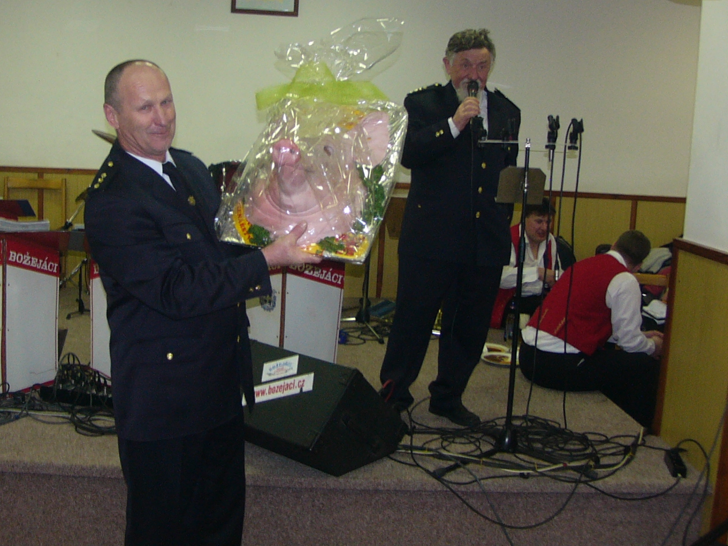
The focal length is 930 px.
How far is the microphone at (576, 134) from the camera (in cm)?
371.9
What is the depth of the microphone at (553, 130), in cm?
371.7
